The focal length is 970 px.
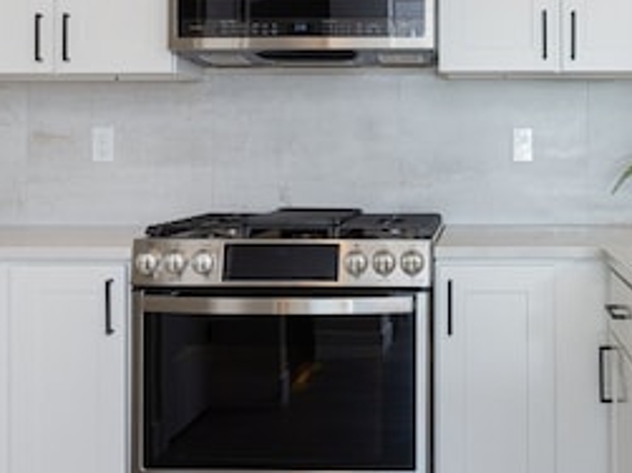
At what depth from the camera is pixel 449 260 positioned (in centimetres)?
248

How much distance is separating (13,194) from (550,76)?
1760 mm

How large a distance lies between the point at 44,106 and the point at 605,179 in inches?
71.8

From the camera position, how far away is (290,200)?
10.3 ft

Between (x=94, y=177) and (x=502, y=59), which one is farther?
(x=94, y=177)

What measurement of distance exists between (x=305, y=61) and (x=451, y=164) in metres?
0.56

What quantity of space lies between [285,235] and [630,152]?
45.3 inches

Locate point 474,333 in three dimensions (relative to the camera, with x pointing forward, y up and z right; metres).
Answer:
(2.49, -0.25, 0.41)

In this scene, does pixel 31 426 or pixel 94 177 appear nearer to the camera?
pixel 31 426

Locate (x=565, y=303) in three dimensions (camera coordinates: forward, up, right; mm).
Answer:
(2449, -173, 640)

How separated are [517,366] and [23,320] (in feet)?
4.23

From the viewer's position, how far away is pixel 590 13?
260 centimetres

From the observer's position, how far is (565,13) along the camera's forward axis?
2.61 meters

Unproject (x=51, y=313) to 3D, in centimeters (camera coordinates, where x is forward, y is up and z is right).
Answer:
(270, -19, -67)

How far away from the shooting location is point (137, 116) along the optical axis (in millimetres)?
3222

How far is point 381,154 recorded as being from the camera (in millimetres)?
3072

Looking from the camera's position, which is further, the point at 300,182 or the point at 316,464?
the point at 300,182

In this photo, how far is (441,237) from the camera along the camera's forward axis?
2623 millimetres

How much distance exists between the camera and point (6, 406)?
2.74 meters

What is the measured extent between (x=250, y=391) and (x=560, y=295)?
2.69 ft

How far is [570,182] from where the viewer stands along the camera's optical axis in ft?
9.77
